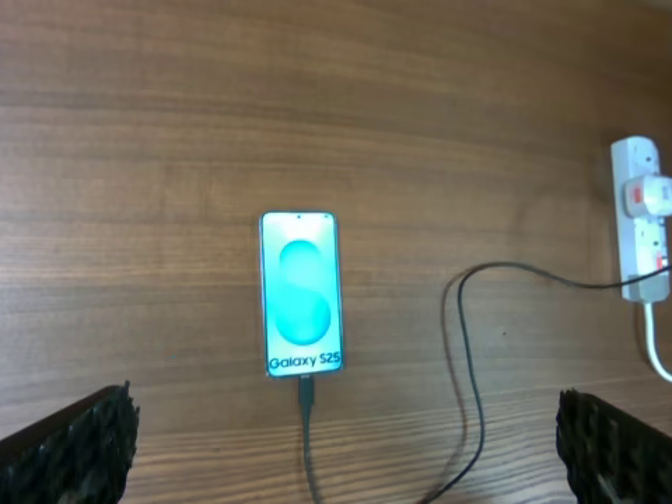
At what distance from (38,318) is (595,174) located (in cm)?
60.8

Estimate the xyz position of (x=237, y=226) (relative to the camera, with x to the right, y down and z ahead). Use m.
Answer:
(-0.087, -0.023, 0.408)

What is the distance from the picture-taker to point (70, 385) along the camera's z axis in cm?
35.3

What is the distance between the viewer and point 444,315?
1.517 feet

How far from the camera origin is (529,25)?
549 mm

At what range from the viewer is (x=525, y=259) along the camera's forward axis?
1.651ft

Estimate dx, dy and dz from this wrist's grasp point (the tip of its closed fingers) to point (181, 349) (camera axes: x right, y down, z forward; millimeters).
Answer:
(-131, 47, 286)

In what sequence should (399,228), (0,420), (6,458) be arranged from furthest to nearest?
(399,228), (0,420), (6,458)

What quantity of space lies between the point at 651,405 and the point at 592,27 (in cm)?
49.5

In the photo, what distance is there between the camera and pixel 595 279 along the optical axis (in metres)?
0.533

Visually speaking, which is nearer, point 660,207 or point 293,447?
point 293,447

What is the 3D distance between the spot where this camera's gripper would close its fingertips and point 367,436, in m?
0.355

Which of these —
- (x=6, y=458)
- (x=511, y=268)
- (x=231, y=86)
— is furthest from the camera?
(x=511, y=268)

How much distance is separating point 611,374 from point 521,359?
13.4 centimetres

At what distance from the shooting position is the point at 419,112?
482 millimetres

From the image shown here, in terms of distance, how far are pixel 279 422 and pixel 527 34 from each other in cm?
52.8

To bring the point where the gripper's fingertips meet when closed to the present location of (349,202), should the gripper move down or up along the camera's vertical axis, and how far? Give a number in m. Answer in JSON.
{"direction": "up", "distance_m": 0.082}

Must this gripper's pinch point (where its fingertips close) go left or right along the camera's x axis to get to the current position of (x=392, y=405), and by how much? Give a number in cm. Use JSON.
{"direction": "right", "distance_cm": 5.2}

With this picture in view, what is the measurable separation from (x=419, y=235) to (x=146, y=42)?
309 millimetres

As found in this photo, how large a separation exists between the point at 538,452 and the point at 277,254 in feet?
1.159

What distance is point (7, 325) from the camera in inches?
13.60

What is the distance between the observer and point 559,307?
1.675ft

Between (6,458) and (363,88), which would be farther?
(363,88)

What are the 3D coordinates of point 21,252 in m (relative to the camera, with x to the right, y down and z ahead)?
(-0.240, 0.001, 0.354)

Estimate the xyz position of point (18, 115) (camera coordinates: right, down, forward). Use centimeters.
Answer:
(-25.0, -10.8, 36.5)

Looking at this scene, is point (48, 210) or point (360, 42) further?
point (360, 42)

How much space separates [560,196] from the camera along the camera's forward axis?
532mm
